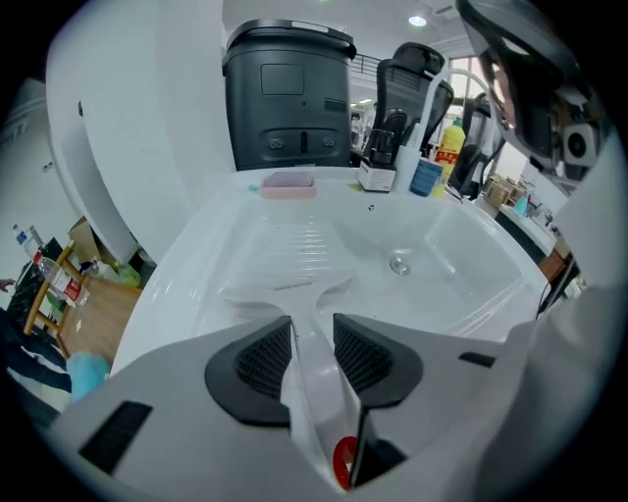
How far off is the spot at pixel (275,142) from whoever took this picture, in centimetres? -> 48 centimetres
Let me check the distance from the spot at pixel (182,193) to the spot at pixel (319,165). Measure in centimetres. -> 55 centimetres
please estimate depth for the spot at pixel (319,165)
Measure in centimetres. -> 59 centimetres
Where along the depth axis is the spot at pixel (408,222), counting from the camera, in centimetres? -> 36 centimetres
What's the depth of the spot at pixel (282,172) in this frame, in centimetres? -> 32 centimetres
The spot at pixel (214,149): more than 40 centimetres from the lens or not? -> No
